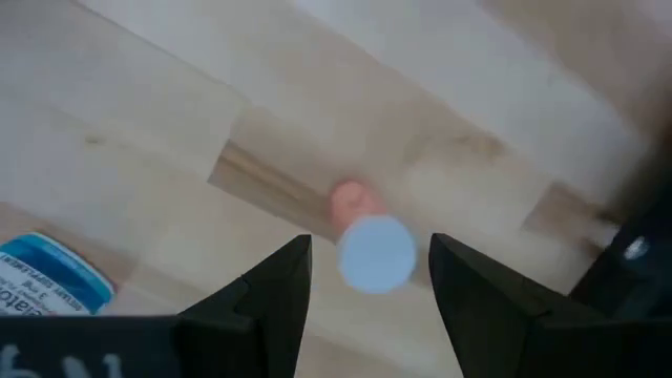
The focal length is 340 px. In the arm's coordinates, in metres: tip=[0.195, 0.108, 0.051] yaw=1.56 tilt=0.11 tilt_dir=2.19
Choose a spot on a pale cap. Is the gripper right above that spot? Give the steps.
Pale cap: pixel (375, 253)
Going straight down, the gripper lands at: (369, 238)
Error right in the picture ~ 0.002 m
Error up in the picture ~ -0.006 m
Picture right, in the arm's axes = (cos(yaw), sin(yaw)) = (cos(1.56), sin(1.56)) = (0.011, 1.000)
Picture up, in the arm's axes = (-sin(yaw), cos(yaw)) = (-1.000, 0.011)
Move = error right * picture right + error up * picture up = 0.002 * (0.011, 1.000) + (-0.006) * (-1.000, 0.011) = (0.006, 0.002) m
New position = tip + move = (0.195, 0.108) + (0.006, 0.002) = (0.201, 0.110) m
Length of the move = sqrt(0.006**2 + 0.002**2) = 0.006 m
Lined up (within 0.02 m)? 0.006 < 0.02, so yes
